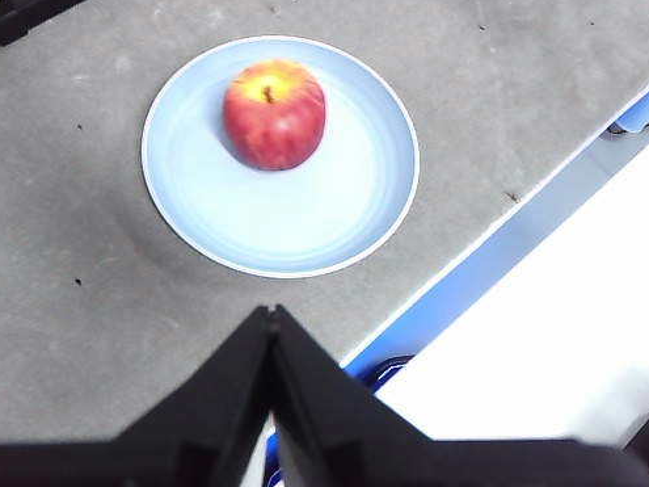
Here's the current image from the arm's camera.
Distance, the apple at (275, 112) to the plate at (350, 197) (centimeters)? 8.4 centimeters
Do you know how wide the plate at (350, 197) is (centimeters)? 19.8 centimeters
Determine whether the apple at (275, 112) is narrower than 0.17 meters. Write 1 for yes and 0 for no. 1
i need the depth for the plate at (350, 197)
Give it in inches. 17.1 inches
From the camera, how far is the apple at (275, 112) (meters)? 0.411 meters
